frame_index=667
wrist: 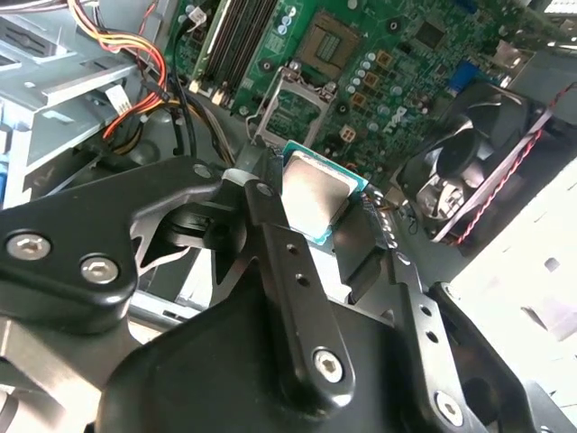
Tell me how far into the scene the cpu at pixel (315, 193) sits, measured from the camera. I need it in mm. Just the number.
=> 150
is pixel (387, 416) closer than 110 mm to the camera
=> Yes.
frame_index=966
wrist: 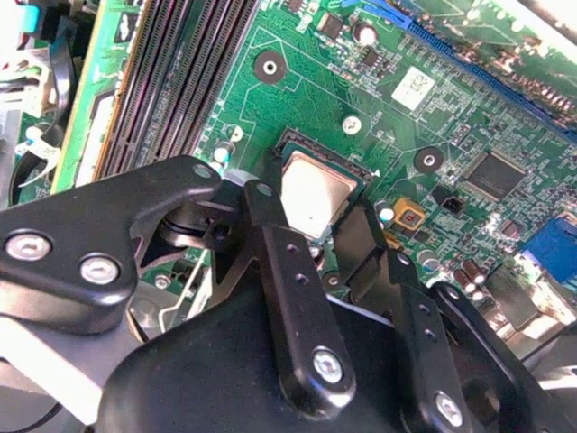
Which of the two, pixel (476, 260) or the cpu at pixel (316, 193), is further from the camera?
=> pixel (476, 260)
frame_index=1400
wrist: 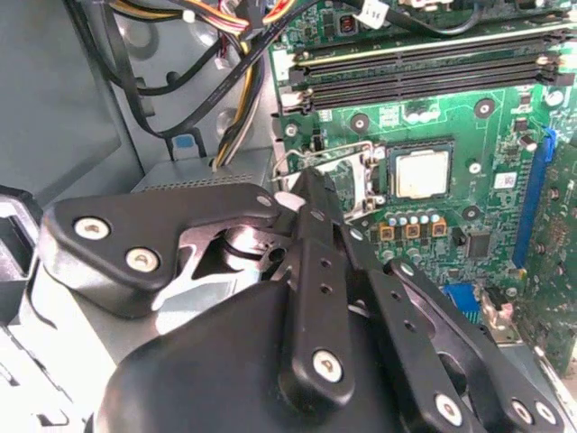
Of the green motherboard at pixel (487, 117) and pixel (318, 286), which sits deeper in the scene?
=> green motherboard at pixel (487, 117)
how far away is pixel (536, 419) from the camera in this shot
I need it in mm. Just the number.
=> 81
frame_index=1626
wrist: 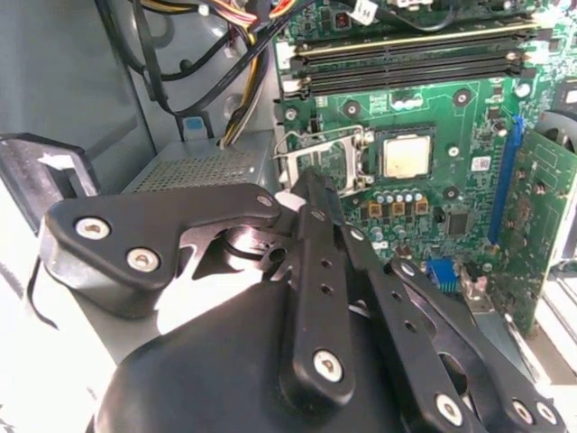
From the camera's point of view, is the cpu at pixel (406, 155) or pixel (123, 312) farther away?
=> cpu at pixel (406, 155)
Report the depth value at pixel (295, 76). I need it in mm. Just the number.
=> 233
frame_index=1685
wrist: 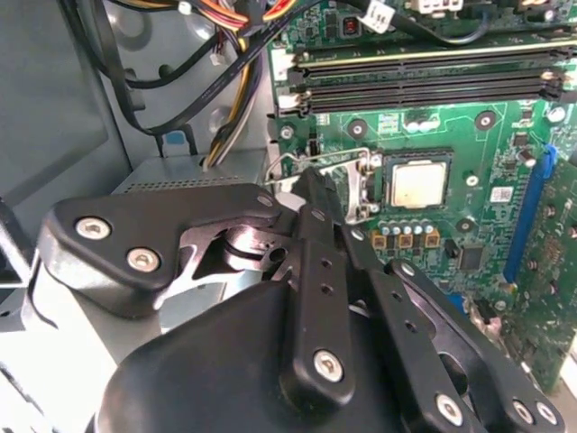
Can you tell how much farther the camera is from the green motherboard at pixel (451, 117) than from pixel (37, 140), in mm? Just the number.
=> 37
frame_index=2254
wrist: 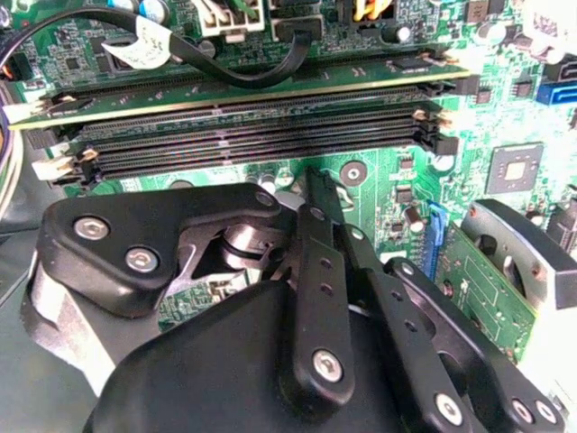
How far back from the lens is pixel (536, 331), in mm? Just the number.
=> 107
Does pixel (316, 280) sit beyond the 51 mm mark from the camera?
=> Yes.
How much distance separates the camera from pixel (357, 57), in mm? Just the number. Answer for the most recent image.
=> 128
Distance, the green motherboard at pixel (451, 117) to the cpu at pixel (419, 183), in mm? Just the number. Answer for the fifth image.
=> 43
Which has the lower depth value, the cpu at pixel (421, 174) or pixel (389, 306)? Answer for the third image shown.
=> pixel (389, 306)
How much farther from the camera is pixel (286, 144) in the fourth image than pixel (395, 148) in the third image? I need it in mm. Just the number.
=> 50
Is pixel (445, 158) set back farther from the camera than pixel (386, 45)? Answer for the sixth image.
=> Yes.
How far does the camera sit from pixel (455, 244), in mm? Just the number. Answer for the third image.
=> 262
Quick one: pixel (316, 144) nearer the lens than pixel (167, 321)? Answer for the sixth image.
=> Yes.
